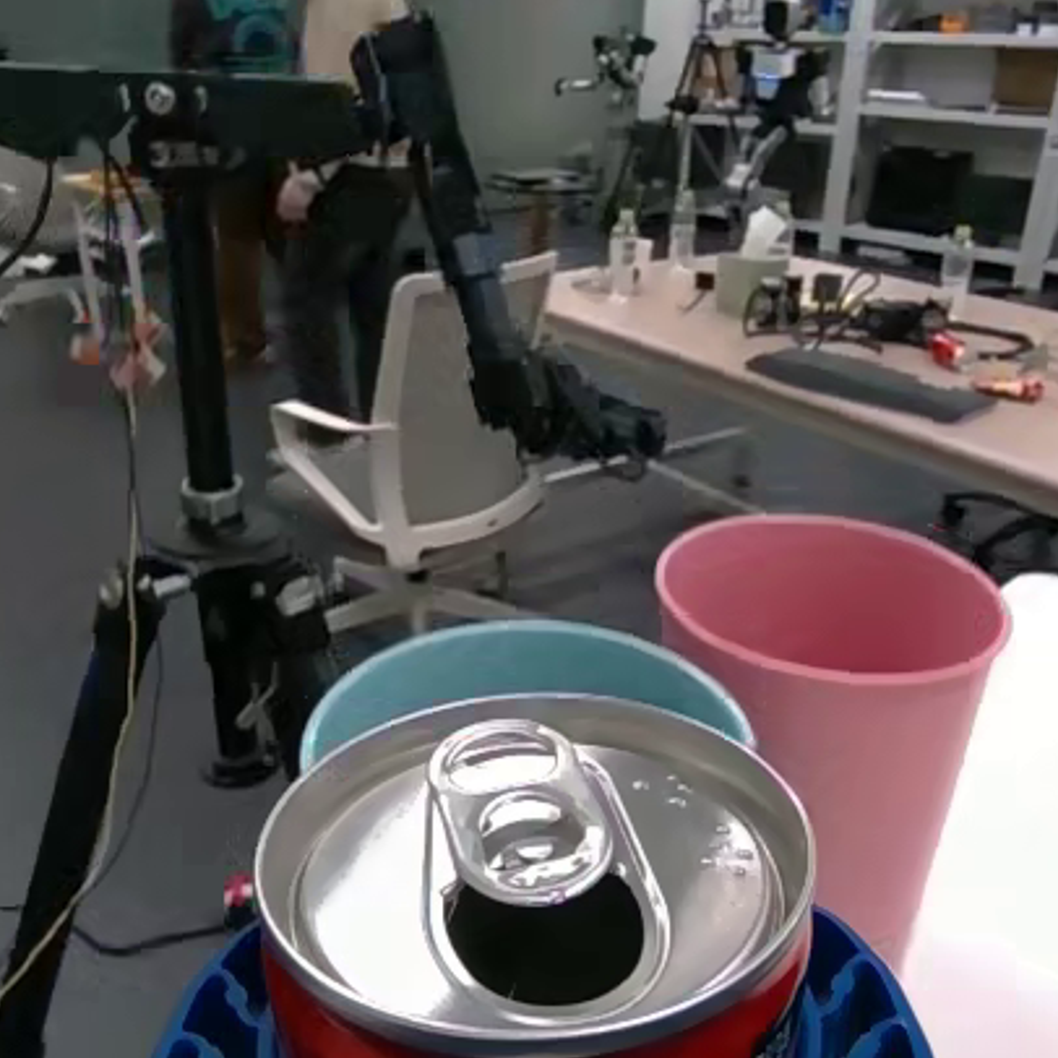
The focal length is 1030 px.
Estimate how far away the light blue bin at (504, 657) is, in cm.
40.5
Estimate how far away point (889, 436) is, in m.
1.708
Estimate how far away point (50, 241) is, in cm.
473.7
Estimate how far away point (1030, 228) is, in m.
6.506
